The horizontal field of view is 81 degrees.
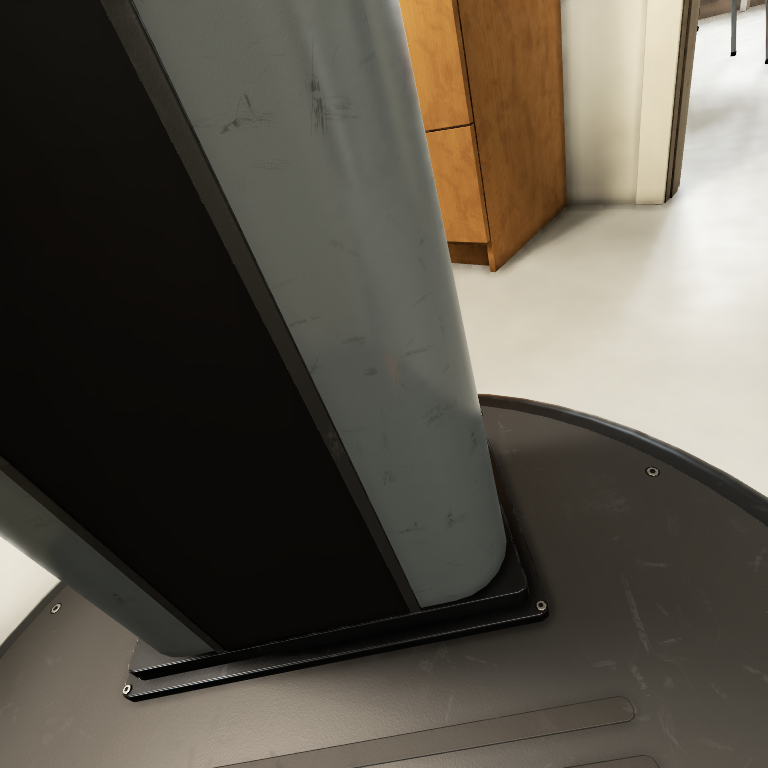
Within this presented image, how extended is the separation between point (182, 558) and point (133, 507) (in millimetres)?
39

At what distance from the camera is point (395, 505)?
7.69 inches

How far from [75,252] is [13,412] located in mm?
69

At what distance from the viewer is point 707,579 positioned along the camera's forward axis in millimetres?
239

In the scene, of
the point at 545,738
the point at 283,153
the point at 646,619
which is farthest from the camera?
the point at 646,619

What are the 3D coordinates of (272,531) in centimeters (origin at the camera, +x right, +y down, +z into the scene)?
(-5.0, 6.6, 20.0)

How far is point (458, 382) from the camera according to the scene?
17.5cm

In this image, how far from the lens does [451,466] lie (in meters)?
0.189

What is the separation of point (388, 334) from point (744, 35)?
11.992ft

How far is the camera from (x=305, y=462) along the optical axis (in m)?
0.175

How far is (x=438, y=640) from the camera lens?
250mm

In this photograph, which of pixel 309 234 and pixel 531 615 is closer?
pixel 309 234

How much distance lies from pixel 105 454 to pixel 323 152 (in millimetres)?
133

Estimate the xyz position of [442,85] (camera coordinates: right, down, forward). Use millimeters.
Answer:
(119, -609, 914)

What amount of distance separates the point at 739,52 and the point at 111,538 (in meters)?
3.264

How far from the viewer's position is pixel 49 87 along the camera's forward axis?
100 millimetres

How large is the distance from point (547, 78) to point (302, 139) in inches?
50.19

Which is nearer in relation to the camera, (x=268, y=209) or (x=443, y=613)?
(x=268, y=209)

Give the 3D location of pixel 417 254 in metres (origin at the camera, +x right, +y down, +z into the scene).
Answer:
(0.010, -0.040, 0.139)

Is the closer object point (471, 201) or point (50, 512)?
point (50, 512)

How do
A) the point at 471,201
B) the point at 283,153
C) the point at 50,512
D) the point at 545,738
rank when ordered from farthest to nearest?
1. the point at 471,201
2. the point at 545,738
3. the point at 50,512
4. the point at 283,153

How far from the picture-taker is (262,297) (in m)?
0.132

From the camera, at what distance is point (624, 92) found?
1088mm
